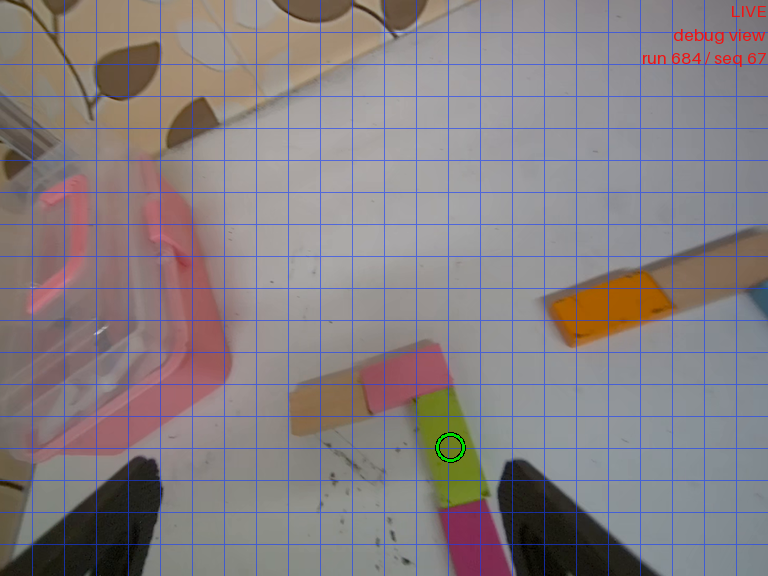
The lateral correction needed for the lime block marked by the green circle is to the right.
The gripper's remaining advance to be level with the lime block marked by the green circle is 0.086 m.
